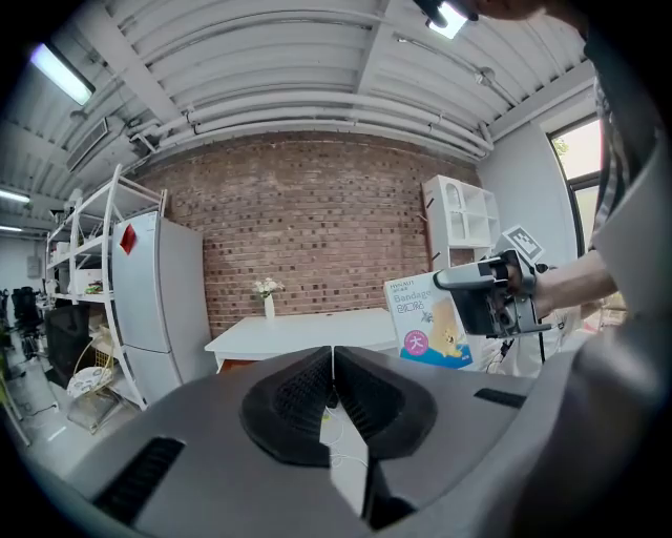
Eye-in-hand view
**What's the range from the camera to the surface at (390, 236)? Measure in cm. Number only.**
146.2

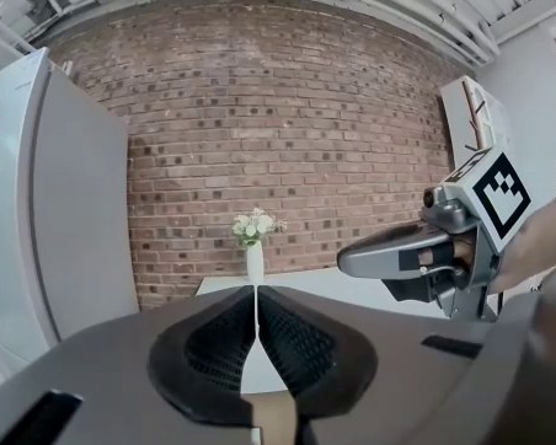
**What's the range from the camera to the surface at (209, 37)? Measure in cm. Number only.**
71.1

